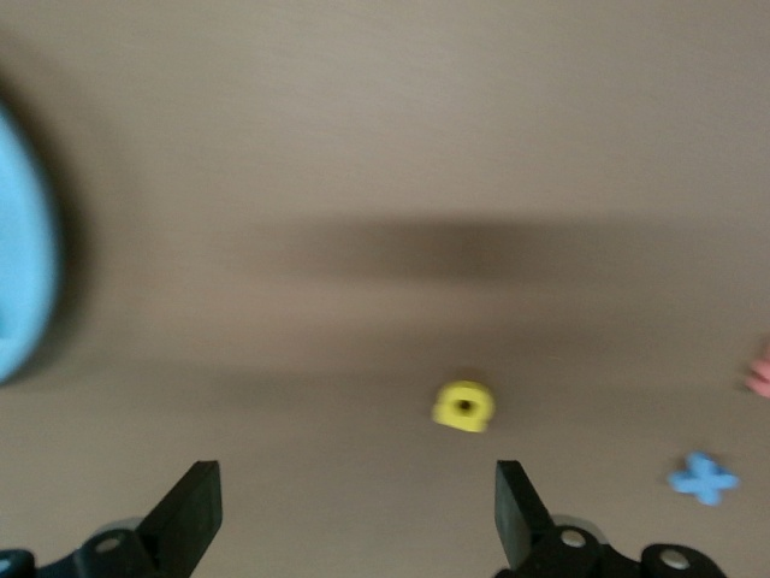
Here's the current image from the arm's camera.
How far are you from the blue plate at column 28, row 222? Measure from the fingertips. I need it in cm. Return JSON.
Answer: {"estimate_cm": 19}
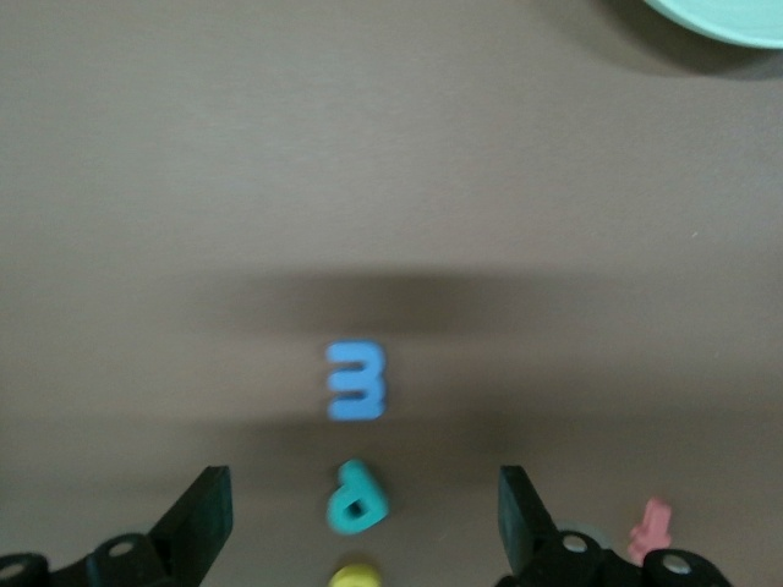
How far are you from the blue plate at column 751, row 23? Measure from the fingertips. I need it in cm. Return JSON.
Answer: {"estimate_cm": 24}
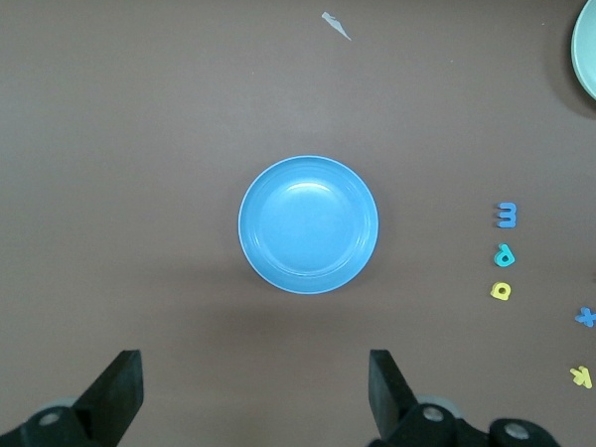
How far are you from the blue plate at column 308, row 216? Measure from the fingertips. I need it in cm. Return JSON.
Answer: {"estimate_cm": 40}
